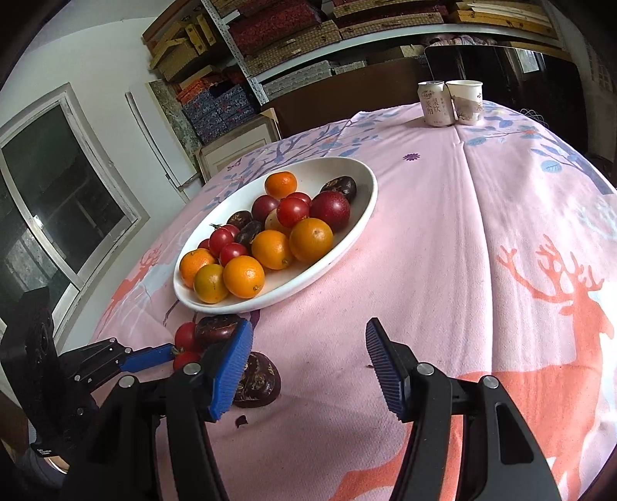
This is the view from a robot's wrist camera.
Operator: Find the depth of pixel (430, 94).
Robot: About 12.3 in.
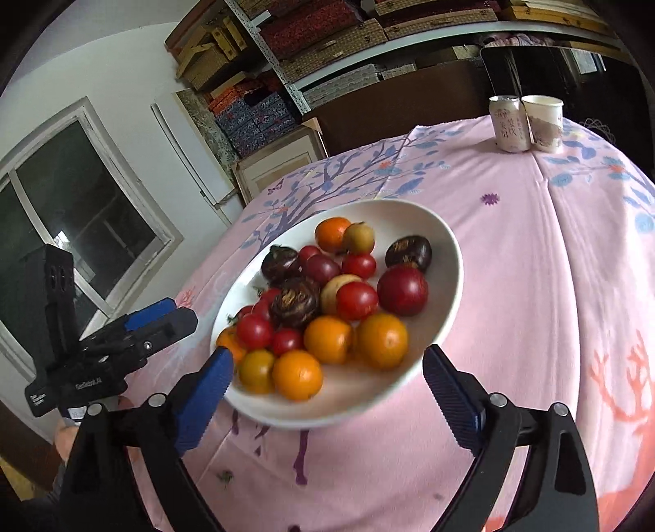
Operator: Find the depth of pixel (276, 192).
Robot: About 25.4 in.
